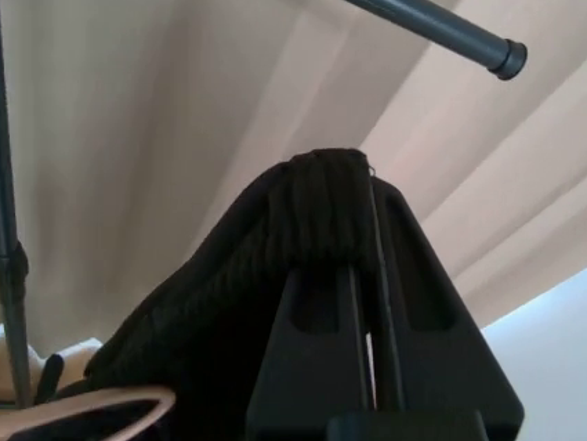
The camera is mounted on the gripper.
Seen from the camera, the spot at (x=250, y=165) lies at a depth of 61 centimeters.
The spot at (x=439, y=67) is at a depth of 44 centimeters.
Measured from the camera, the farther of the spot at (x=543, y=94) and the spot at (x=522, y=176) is the spot at (x=522, y=176).
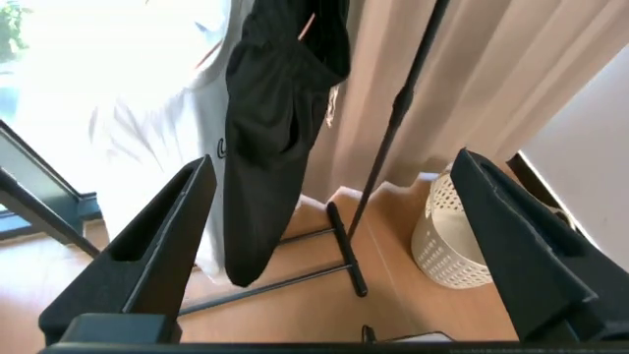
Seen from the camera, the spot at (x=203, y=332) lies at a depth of 113 centimeters.
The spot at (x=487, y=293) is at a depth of 129 centimeters.
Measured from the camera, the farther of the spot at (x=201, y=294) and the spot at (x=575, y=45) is the spot at (x=201, y=294).
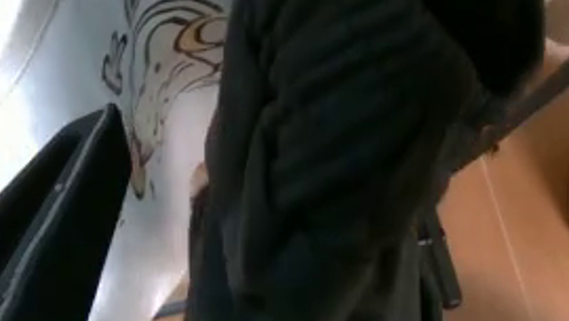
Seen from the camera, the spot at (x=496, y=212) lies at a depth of 125 centimeters.
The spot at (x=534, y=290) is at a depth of 121 centimeters.
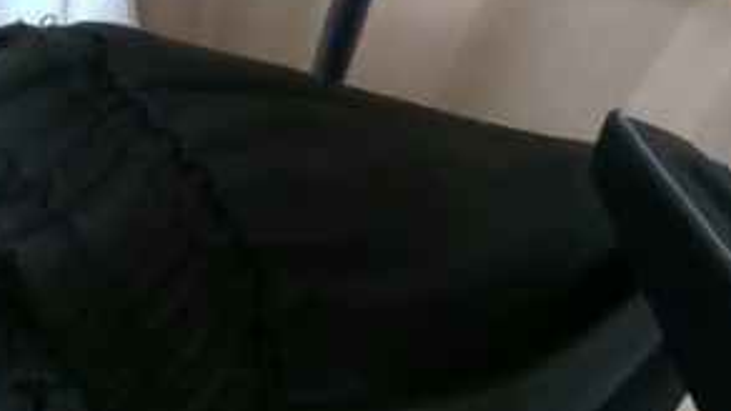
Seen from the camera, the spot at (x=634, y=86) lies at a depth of 60 centimeters.
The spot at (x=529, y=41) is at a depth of 61 centimeters.
